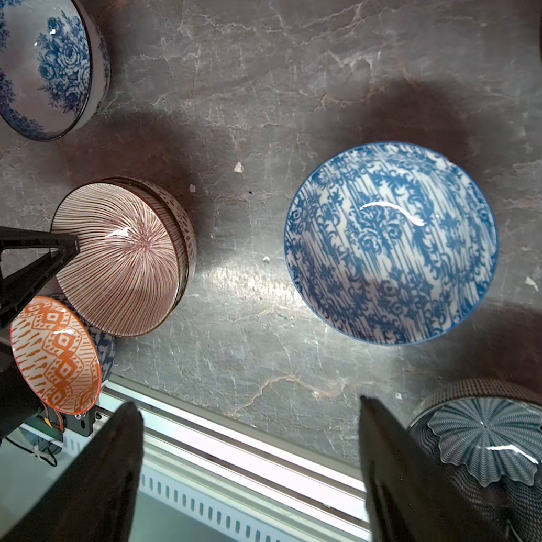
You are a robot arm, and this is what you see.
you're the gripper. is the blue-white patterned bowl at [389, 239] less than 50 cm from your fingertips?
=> Yes.
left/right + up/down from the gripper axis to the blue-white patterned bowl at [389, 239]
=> Right: 10.2 cm, down: 3.6 cm.
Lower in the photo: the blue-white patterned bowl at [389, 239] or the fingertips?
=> The fingertips.
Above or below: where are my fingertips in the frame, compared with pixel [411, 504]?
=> Above.
